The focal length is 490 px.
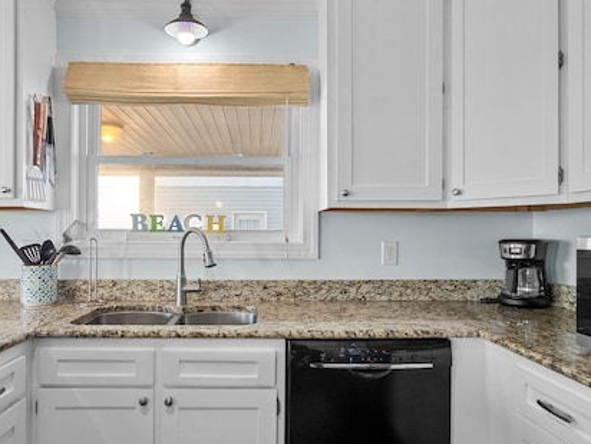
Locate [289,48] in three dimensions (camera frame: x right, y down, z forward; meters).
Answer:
(-0.04, -0.87, 2.41)

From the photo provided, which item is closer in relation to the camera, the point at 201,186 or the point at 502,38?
the point at 502,38

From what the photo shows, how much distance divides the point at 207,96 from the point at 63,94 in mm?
720

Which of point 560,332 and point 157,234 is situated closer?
point 560,332

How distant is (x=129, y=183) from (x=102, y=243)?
13.0 inches

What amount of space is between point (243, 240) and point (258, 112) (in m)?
0.65

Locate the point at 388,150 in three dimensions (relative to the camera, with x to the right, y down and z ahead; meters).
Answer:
(0.38, -0.30, 2.08)

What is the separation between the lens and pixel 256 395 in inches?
68.8

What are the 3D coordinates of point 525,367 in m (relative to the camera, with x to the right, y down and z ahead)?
(0.71, 0.45, 1.59)

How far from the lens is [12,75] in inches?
76.2

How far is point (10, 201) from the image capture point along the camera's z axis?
1.95m

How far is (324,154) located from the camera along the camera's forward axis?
2.11 meters

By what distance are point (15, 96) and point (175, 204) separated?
859 millimetres

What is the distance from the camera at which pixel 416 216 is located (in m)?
2.45

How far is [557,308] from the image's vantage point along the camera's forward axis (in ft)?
7.45

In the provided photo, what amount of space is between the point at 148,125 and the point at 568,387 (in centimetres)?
202

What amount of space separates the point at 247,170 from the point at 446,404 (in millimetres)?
1364

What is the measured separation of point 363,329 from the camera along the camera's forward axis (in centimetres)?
177

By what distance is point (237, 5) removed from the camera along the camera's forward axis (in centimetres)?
234

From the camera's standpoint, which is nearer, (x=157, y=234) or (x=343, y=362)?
(x=343, y=362)

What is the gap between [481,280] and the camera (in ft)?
8.12
